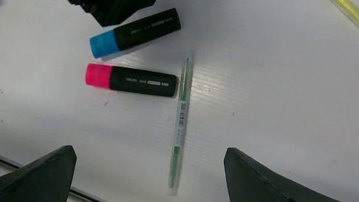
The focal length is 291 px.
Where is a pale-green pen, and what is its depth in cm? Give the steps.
Position in the image: (179, 122)
Edges: (172, 194), (189, 55)
Size in the image = √((189 - 172)² + (194 - 55)²) = 140 px
Real size ≈ 15.0 cm
Distance from the camera = focal length · real size / size in the image = 291 · 15.0 / 140 = 31.2 cm
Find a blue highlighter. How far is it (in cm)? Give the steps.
Position in the image: (136, 33)
Edges: (91, 49), (179, 18)
Size in the image = √((179 - 91)² + (49 - 18)²) = 93 px
Real size ≈ 10.6 cm
Distance from the camera = focal length · real size / size in the image = 291 · 10.6 / 93 = 33.2 cm
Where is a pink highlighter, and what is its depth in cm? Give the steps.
Position in the image: (131, 79)
Edges: (86, 74), (177, 87)
Size in the image = √((177 - 86)² + (87 - 74)²) = 92 px
Real size ≈ 10.5 cm
Distance from the camera = focal length · real size / size in the image = 291 · 10.5 / 92 = 33.2 cm
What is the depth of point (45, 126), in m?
0.366
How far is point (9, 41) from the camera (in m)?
0.390
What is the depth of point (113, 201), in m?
0.333
